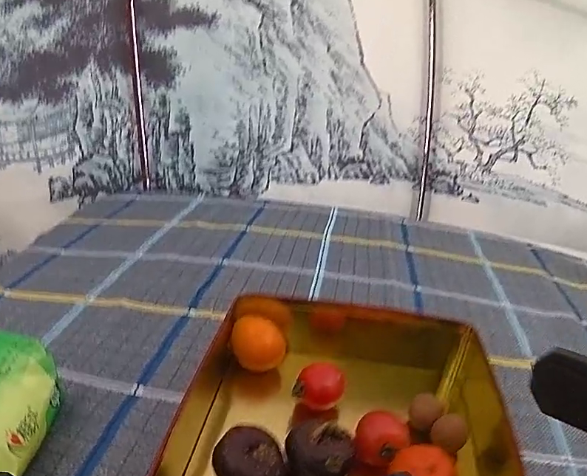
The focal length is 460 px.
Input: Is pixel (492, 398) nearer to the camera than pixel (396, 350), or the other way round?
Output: Pixel (492, 398)
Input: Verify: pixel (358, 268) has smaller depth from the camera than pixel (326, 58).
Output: Yes
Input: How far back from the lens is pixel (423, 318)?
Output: 31 centimeters
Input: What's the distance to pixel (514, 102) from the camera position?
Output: 72 centimeters
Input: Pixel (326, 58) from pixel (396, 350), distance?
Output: 55 centimeters
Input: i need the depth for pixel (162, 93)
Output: 74 centimeters
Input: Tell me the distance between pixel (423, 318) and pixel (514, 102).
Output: 60 centimeters
